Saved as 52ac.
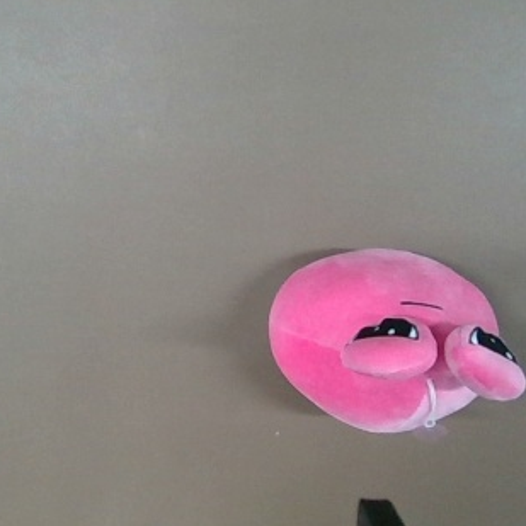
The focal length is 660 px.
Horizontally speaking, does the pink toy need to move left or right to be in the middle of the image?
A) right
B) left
B) left
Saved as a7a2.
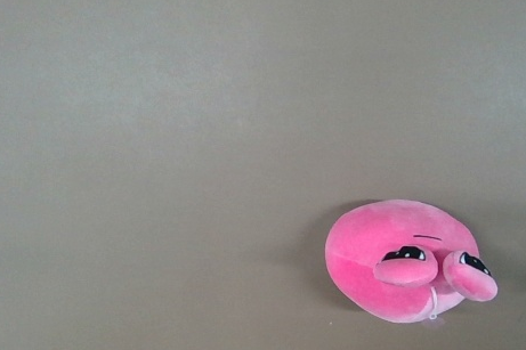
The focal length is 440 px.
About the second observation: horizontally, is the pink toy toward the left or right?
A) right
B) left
A) right
